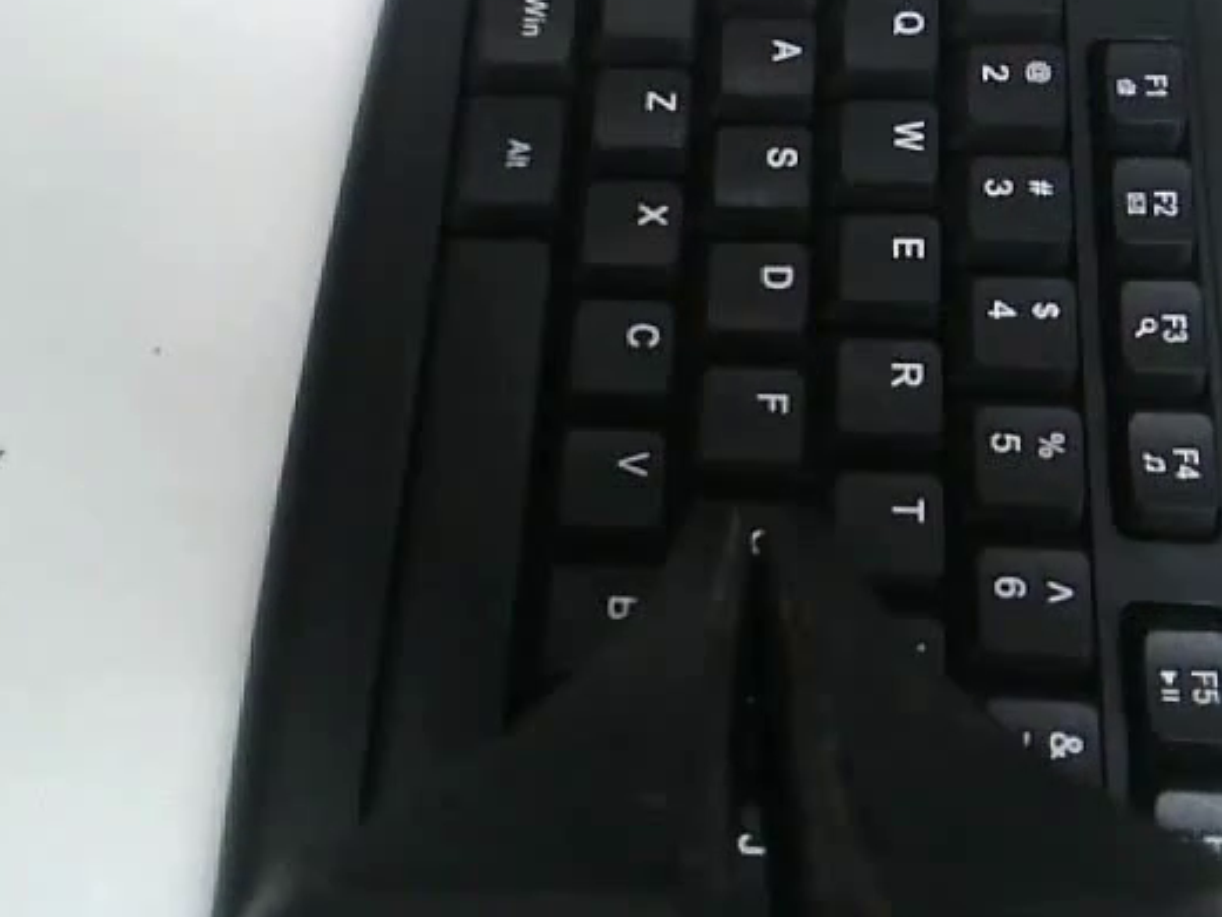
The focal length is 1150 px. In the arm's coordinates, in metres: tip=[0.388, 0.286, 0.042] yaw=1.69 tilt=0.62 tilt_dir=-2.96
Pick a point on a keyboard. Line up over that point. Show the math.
Keyboard: at (817, 165)
Going straight down, the gripper lands at: (758, 649)
Error right in the picture ≈ 0.009 m
Error up in the picture ≈ 0.071 m
Picture right, in the arm's axes = (cos(yaw), sin(yaw)) = (cos(1.69), sin(1.69)) = (-0.119, 0.993)
Picture up, in the arm's axes = (-sin(yaw), cos(yaw)) = (-0.993, -0.119)
Move = error right × picture right + error up × picture up = 0.009 × (-0.119, 0.993) + 0.071 × (-0.993, -0.119) = (-0.072, 0.000) m
Goal = tip + move = (0.388, 0.286) + (-0.072, 0.000) = (0.316, 0.286) m
Length of the move = √((-0.072)² + 0.000²) = 0.072 m
Lined up before moving (within 0.02 m)? 0.072 ≥ 0.02, so no
